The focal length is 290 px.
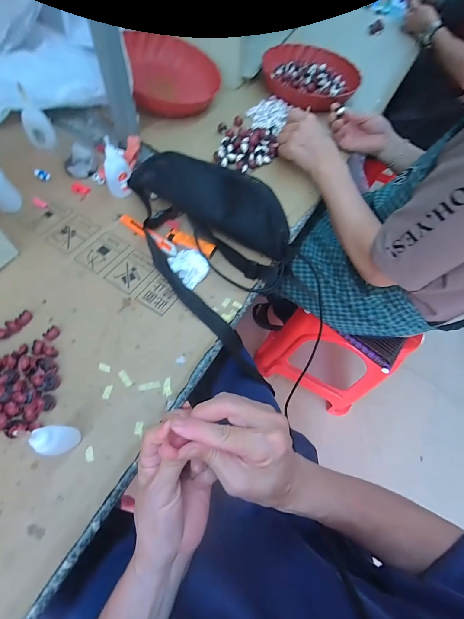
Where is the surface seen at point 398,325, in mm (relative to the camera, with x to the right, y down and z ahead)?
(330, 32, 571)

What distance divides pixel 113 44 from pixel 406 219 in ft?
1.640

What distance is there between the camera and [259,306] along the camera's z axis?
1100 mm

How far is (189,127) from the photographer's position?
627 mm

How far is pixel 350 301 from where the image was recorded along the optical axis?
1.930 ft

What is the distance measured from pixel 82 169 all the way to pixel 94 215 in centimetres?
10.0

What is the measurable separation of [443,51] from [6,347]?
134.9cm

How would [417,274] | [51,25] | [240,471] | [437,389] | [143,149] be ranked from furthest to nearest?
1. [437,389]
2. [51,25]
3. [143,149]
4. [417,274]
5. [240,471]

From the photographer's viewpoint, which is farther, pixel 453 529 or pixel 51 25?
pixel 51 25

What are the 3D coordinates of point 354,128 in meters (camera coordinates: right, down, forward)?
(0.263, -0.386, 0.617)

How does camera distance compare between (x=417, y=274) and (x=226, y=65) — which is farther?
(x=226, y=65)

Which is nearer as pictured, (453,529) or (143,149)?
(453,529)

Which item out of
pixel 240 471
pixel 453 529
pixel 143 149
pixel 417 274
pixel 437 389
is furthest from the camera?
pixel 437 389

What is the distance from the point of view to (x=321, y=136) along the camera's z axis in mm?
515

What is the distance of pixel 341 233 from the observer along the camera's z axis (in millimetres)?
504

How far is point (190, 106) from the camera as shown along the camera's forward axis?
615mm

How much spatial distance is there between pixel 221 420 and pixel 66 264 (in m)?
0.352

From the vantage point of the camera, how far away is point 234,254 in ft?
1.478

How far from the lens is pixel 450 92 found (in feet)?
3.019

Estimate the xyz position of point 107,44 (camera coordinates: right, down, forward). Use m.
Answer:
(-0.182, -0.390, 0.428)

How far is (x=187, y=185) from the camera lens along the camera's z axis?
1.537 feet

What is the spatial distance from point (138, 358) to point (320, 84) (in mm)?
724

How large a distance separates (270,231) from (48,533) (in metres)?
0.445
